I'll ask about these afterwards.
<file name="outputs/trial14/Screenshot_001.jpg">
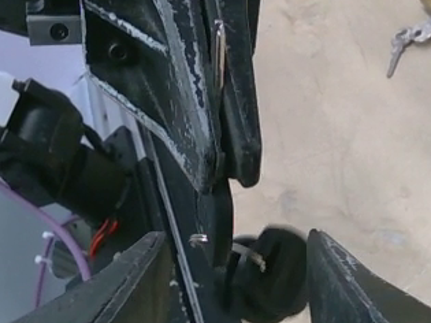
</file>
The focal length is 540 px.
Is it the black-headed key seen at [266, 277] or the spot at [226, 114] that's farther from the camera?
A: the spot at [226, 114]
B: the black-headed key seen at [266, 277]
B
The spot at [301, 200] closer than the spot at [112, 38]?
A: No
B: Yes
A
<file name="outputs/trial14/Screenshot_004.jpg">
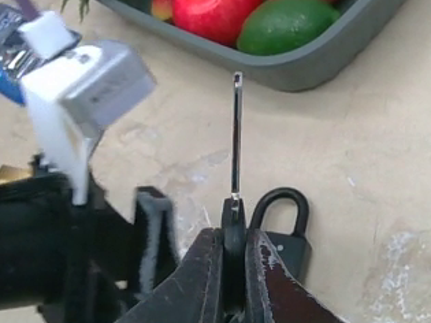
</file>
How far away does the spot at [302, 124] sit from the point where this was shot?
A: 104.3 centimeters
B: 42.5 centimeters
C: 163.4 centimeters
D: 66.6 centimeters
B
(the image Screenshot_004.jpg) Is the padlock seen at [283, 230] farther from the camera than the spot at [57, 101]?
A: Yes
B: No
A
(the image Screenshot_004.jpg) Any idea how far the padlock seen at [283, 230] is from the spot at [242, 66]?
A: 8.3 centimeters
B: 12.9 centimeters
B
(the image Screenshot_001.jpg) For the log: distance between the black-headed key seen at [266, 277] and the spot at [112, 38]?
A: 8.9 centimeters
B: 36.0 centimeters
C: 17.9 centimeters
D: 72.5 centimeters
A
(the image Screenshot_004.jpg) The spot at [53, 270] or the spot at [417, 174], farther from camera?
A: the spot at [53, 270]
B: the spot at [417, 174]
B
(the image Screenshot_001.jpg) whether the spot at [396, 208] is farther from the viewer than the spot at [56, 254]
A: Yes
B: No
B
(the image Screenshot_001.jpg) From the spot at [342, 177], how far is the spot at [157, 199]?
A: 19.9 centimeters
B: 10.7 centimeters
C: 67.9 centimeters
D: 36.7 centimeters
A
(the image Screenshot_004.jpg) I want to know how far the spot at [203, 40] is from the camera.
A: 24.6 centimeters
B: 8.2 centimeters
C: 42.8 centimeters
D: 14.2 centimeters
C
